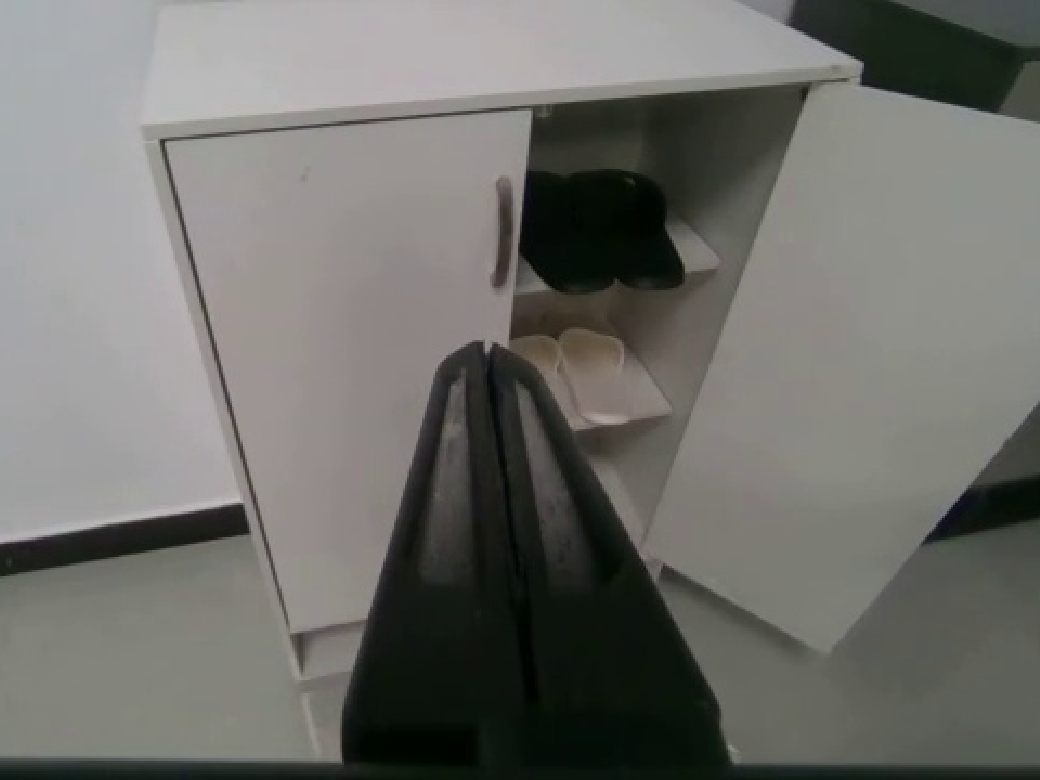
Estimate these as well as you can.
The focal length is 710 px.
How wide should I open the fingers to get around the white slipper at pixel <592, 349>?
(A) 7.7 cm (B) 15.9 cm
A
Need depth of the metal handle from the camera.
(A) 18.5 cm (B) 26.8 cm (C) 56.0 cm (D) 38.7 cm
C
